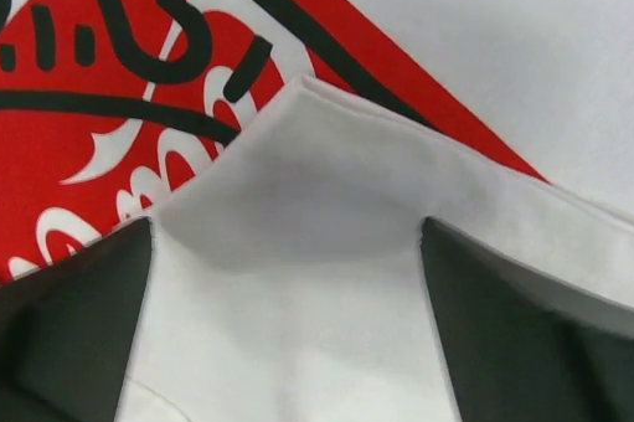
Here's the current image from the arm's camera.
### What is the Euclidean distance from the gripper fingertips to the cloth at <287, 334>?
~6.4 cm

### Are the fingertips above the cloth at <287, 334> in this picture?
yes

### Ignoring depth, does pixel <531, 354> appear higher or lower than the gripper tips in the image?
lower

